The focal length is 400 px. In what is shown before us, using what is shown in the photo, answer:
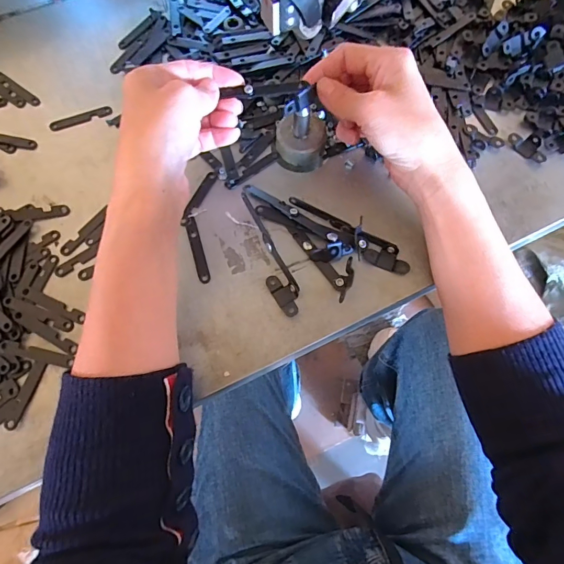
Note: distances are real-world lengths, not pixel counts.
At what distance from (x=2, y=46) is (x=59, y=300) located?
26.1 cm

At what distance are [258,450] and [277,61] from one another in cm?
43.6

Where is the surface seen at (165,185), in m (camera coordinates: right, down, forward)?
(-0.064, -0.052, 0.221)

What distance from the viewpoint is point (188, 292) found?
0.980 ft

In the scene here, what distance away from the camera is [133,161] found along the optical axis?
0.218 metres

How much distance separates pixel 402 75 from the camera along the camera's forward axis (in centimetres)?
25.6

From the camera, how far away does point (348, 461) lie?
103.9 centimetres

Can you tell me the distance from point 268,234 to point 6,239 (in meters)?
0.197

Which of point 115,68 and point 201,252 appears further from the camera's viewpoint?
point 115,68

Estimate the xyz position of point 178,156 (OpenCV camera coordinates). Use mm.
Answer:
(-58, -70, 228)

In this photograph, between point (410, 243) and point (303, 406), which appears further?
point (303, 406)

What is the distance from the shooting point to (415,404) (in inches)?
19.52

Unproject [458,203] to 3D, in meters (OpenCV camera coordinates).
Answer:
(0.111, -0.049, 0.253)

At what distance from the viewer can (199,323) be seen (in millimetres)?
289

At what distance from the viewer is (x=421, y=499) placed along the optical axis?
456 mm

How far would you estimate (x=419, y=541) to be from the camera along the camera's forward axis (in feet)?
1.443

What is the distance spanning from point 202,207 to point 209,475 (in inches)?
14.18

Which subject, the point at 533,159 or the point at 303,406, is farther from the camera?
the point at 303,406

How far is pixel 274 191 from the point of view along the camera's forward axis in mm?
324

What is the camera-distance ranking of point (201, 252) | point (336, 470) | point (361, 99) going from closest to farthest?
point (361, 99) < point (201, 252) < point (336, 470)

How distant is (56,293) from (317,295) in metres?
0.190

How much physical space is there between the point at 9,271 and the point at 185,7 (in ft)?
0.939

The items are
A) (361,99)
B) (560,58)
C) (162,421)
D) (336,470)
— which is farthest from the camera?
(336,470)
